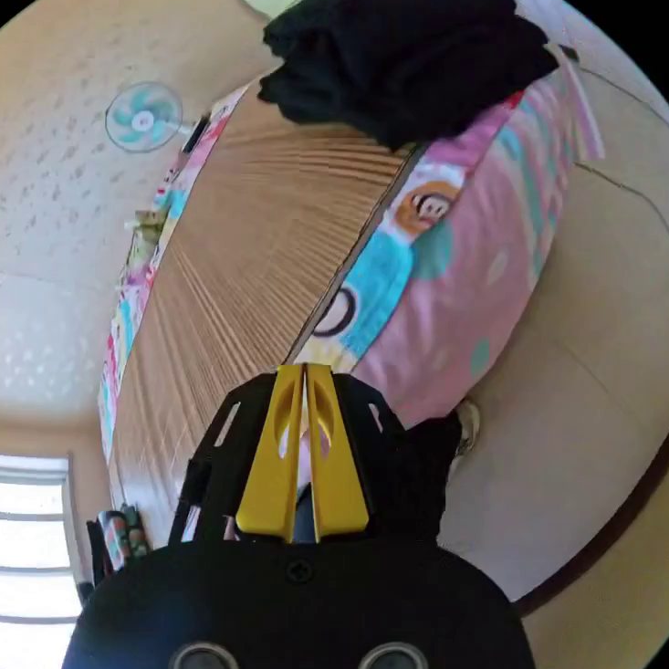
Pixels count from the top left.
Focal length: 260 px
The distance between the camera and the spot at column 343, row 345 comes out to 8 inches.
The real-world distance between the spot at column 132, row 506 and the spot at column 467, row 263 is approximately 40 inches.
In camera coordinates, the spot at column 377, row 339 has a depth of 7 inches.
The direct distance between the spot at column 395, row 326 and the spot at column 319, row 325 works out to 3 inches.
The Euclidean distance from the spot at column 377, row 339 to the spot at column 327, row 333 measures 2 inches.
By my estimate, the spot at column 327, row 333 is 9 inches from the camera.
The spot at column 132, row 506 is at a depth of 21 inches.
